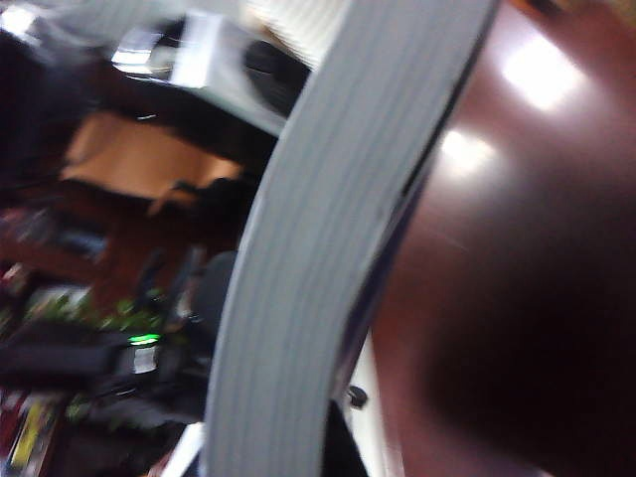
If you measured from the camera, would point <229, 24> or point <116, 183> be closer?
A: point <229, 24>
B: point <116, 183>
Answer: A
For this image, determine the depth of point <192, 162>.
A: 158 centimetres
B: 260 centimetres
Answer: B
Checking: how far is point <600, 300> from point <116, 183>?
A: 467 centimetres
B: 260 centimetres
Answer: B
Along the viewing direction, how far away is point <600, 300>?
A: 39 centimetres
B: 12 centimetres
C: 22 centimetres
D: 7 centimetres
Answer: C
